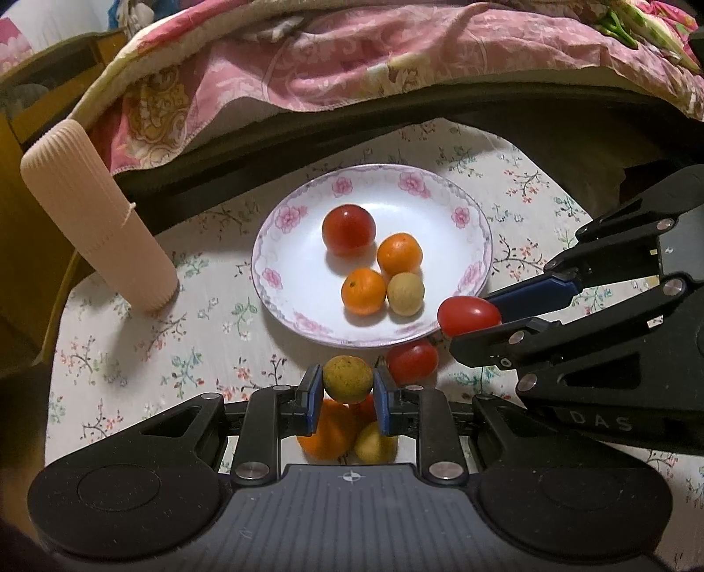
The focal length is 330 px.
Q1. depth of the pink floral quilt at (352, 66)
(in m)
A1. 0.251m

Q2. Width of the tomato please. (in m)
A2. 0.042m

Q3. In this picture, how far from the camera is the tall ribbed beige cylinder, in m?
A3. 0.180m

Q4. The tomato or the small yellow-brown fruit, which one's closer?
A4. the small yellow-brown fruit

